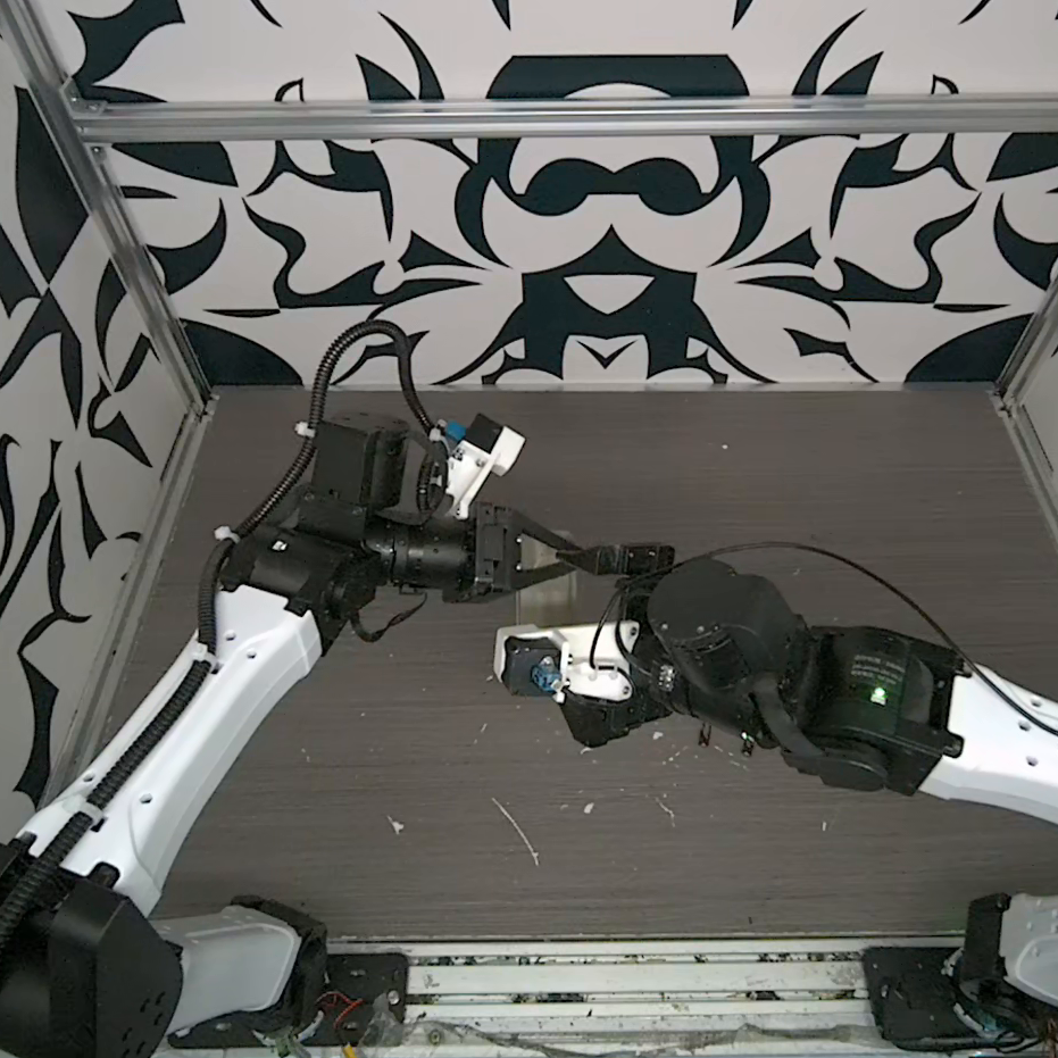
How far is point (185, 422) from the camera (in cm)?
126.8
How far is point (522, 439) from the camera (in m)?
0.704
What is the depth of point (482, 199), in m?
1.051
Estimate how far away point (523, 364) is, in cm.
123.3
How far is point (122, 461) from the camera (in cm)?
111.0
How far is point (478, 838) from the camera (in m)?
0.850
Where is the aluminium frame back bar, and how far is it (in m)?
(601, 121), 0.957 m
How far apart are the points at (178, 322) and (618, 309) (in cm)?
60.1
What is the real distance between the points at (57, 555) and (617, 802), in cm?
66.8
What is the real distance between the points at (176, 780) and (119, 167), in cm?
83.2
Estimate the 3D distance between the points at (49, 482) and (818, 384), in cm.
100.4
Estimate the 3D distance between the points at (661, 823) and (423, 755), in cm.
25.5
